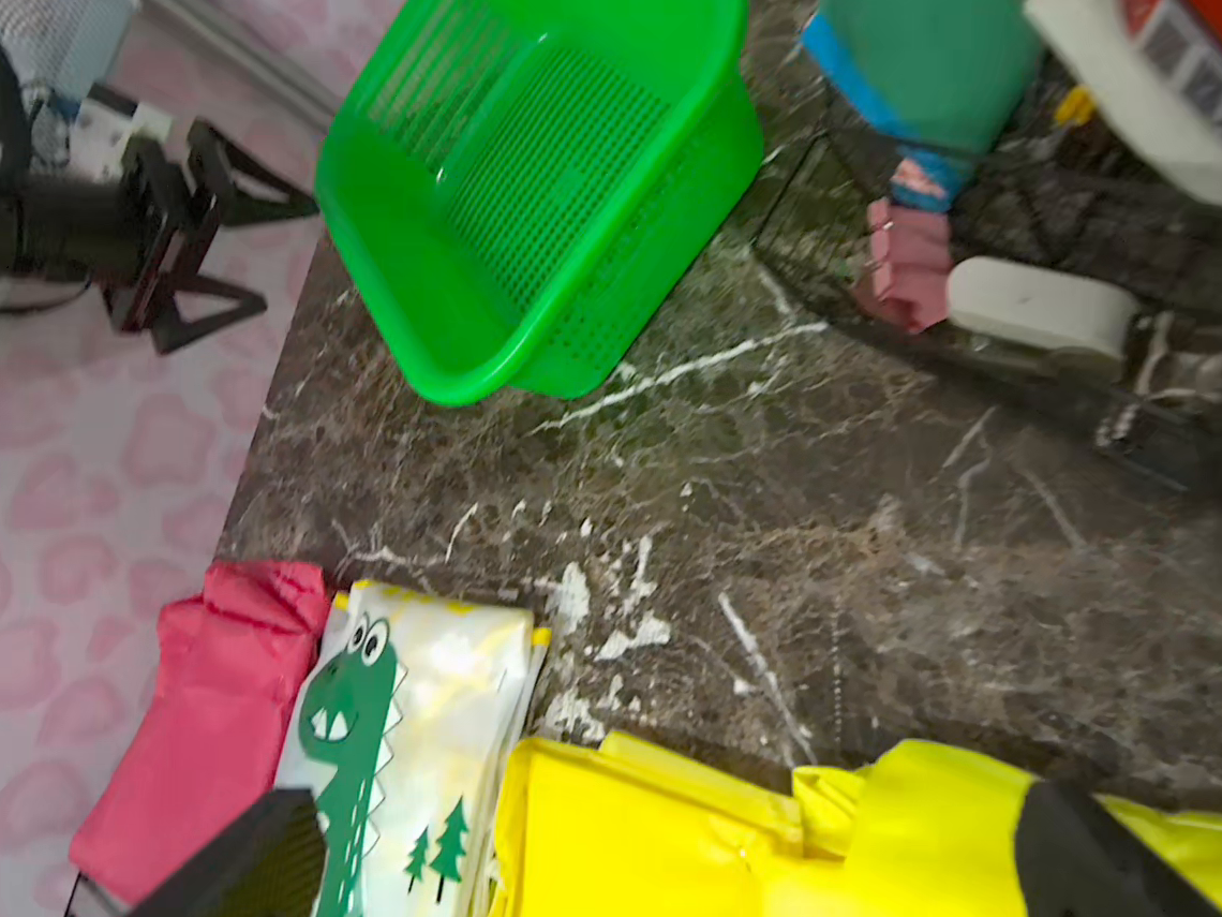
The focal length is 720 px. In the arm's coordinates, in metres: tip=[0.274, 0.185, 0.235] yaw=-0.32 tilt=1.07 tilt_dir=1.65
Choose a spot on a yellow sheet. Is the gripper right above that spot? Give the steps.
Yellow sheet: at (710, 916)
Going straight down, the gripper lands at: (1025, 829)
Gap right in the picture ≈ -0.126 m
Gap up in the picture ≈ -0.031 m
Picture right, in the arm's axes = (cos(yaw), sin(yaw)) = (cos(-0.32), sin(-0.32)) = (0.949, -0.315)
Picture up, in the arm's axes = (-sin(yaw), cos(yaw)) = (0.315, 0.949)
Move = gap right × picture right + gap up × picture up = -0.126 × (0.949, -0.315) + (-0.031) × (0.315, 0.949) = (-0.129, 0.010) m
New position = tip + move = (0.274, 0.185) + (-0.129, 0.010) = (0.145, 0.195) m
Distance to move = √((-0.129)² + 0.010²) = 0.129 m
Lined up (within 0.02 m)? 0.129 ≥ 0.02, so no
